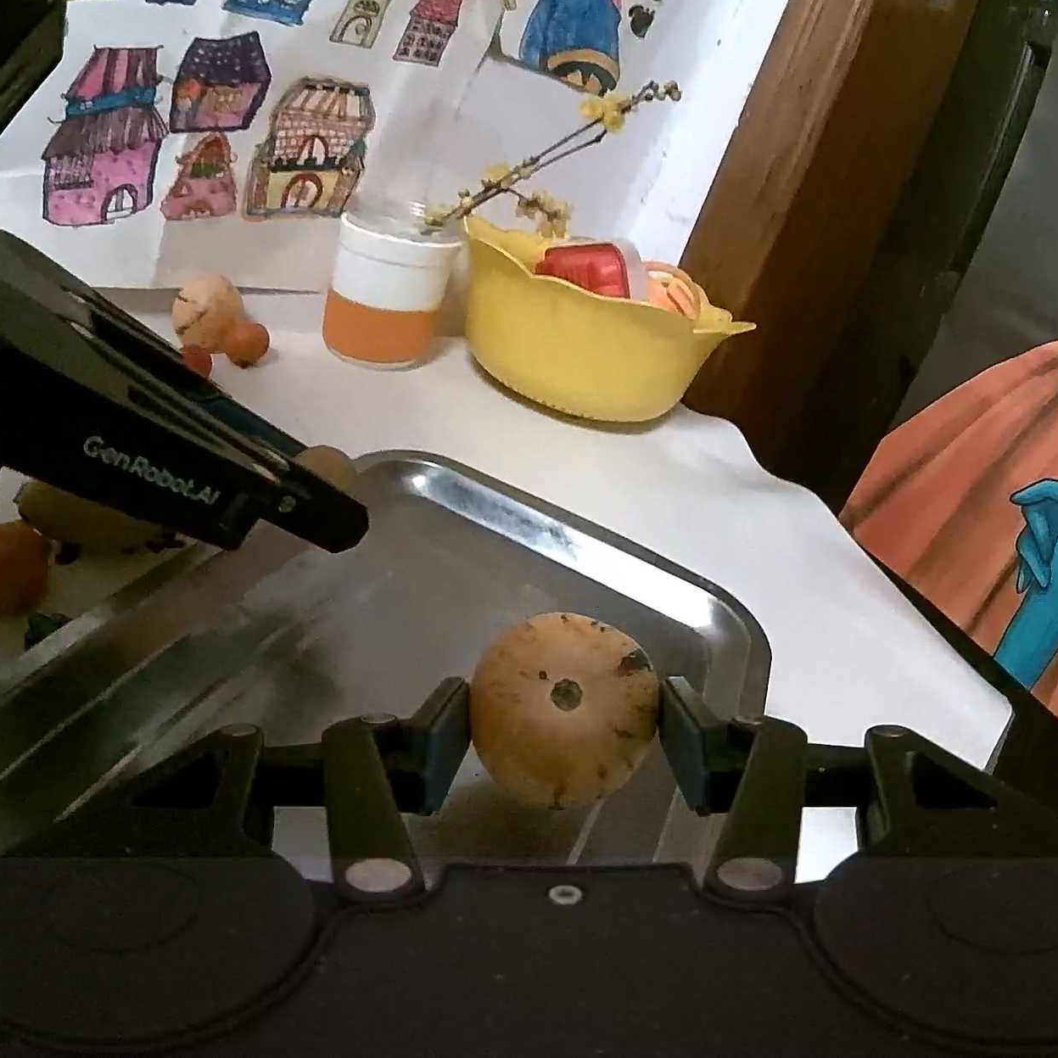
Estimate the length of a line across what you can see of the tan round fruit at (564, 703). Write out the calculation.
Physical span ≈ 4.6 cm
Edges: (564, 613), (564, 808)
Span in pixels = 808 − 613 = 195 px
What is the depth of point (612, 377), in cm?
39.7
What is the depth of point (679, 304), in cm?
44.8
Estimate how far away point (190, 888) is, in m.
0.047
